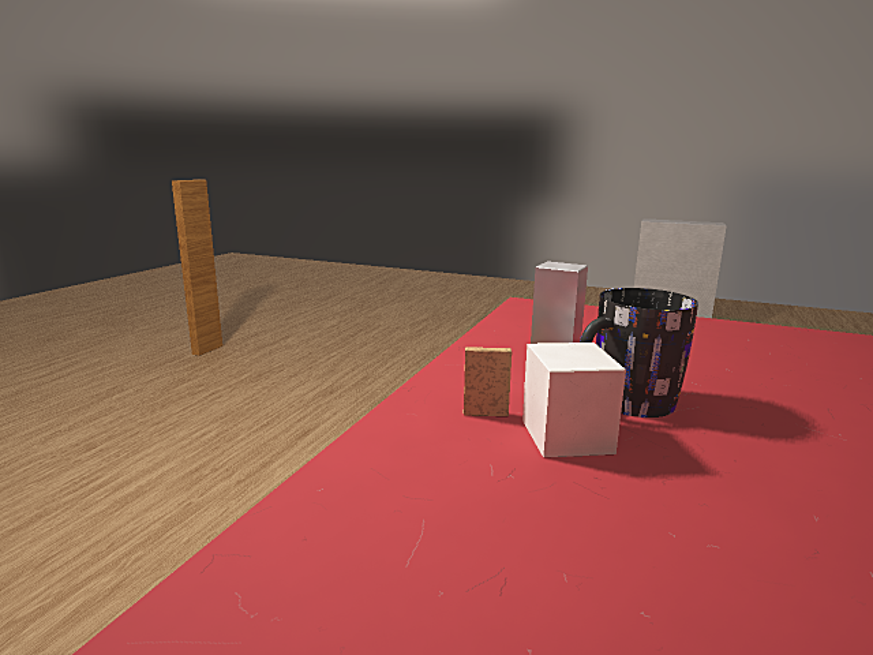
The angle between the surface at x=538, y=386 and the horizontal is 90 degrees.
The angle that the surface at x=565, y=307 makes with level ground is 90 degrees.
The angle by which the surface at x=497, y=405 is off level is 90 degrees.
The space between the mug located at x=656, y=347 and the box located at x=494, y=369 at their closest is 5.6 centimeters.
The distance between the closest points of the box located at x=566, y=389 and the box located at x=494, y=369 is 1.3 centimeters.
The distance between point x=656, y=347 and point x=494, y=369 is 13.5 centimeters.
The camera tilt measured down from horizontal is 17 degrees.
